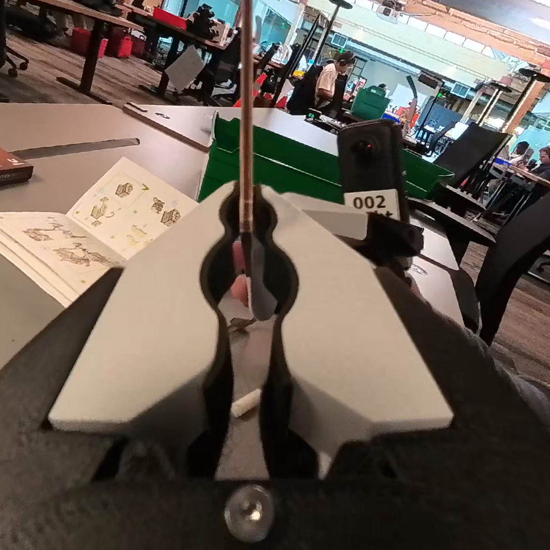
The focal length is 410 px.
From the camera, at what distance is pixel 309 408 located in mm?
73

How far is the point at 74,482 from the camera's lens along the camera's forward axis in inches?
2.31

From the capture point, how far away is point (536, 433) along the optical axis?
0.224 feet

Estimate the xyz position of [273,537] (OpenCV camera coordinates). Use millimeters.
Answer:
(0, 31, 53)

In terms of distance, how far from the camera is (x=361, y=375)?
0.245 feet

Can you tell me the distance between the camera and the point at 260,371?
0.341 metres

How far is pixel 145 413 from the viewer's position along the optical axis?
0.220ft

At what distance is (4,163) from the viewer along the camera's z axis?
15.92 inches

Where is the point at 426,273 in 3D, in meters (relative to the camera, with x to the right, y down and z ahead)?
(0.250, -0.010, 0.711)

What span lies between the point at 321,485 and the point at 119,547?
0.025 m

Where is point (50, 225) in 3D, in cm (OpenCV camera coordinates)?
(-20.6, -4.8, 36.2)

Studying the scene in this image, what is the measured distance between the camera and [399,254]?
0.228 meters

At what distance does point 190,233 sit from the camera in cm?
10.5
